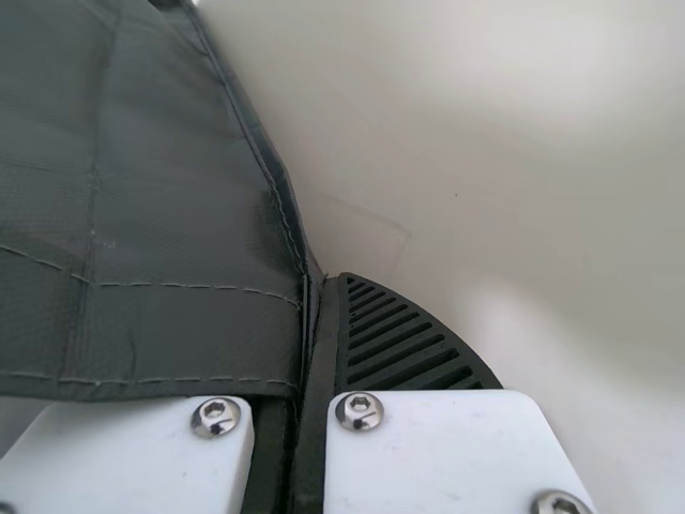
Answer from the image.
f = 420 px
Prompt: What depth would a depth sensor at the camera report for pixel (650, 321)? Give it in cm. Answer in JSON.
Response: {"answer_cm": 11.7}

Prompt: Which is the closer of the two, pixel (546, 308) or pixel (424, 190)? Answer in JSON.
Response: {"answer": "pixel (546, 308)"}

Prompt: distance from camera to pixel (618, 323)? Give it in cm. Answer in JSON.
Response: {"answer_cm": 12.2}

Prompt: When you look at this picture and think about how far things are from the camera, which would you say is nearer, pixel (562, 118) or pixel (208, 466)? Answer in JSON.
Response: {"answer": "pixel (208, 466)"}

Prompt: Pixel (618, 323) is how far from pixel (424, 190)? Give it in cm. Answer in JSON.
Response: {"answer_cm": 8.5}

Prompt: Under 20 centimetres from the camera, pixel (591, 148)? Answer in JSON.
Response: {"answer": true}

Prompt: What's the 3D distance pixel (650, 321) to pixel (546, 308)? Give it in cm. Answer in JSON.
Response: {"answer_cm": 2.8}

